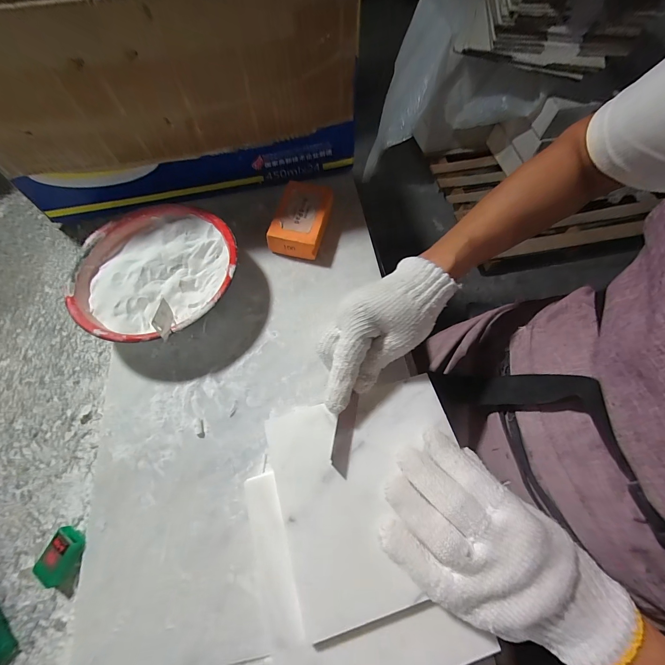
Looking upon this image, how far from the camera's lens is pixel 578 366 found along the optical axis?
258mm

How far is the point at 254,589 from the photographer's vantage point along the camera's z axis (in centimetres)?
24.3

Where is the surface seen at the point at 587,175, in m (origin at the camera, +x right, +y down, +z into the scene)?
(0.230, -0.142, 0.281)

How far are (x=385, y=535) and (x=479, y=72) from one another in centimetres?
142.9

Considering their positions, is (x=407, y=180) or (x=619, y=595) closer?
(x=619, y=595)

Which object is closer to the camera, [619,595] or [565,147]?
[619,595]

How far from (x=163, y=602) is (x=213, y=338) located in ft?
0.73

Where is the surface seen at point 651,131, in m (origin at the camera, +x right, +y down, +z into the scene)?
(0.221, -0.140, 0.216)

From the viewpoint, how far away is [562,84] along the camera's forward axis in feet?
3.19

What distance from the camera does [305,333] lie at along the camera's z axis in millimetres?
338

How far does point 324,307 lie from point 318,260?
6.9 cm

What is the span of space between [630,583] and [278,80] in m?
0.53

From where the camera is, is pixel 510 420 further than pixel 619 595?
Yes

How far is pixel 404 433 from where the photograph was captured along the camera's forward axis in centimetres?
26.4

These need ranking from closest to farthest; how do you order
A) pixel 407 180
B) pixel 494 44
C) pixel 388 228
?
pixel 494 44 < pixel 407 180 < pixel 388 228

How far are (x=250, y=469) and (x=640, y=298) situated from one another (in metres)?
0.33

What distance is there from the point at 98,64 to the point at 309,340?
0.31 meters

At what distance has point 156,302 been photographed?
325mm

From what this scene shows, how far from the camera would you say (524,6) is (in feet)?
2.68

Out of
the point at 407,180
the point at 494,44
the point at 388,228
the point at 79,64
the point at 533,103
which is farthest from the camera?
the point at 388,228

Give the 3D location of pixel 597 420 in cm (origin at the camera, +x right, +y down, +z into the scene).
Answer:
(19.8, 6.6, 23.3)

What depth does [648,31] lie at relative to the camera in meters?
0.85

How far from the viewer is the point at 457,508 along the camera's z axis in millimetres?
208
